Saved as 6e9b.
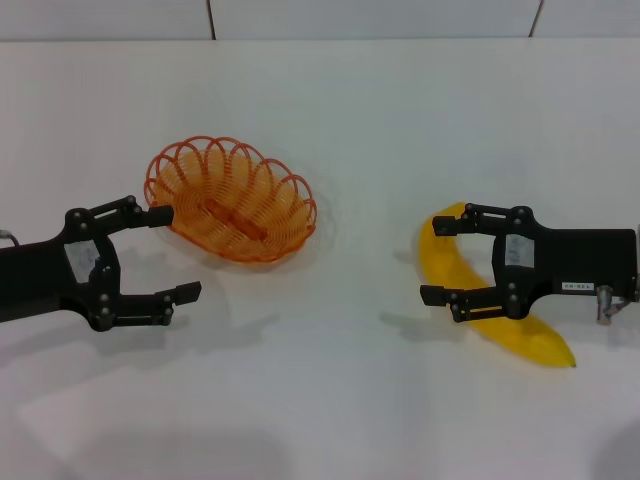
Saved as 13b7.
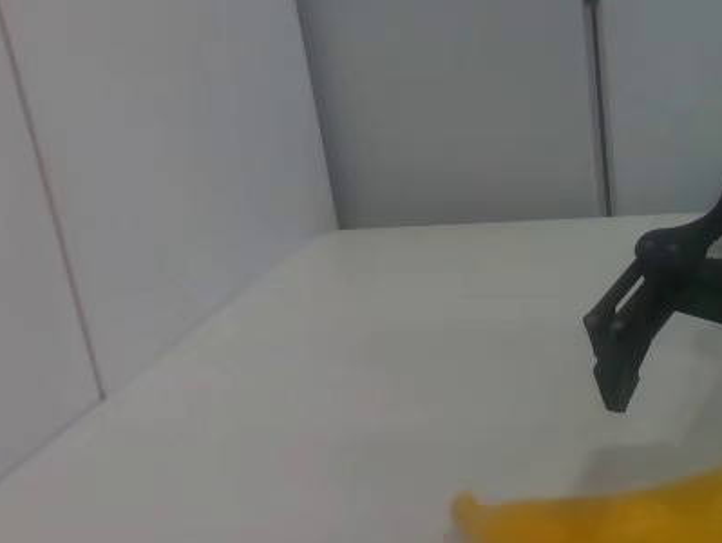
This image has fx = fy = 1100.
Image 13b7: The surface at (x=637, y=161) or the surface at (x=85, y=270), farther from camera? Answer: The surface at (x=637, y=161)
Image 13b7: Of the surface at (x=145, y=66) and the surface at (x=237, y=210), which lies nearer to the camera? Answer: The surface at (x=145, y=66)
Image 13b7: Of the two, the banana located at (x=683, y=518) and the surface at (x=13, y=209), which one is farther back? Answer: The surface at (x=13, y=209)
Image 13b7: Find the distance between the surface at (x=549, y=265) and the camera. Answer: 78.2 cm
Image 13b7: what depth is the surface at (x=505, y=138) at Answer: 90.1 cm
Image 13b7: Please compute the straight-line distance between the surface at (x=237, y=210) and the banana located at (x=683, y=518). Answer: 48.8 cm
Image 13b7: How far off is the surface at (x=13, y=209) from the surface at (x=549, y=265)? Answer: 36.9 cm
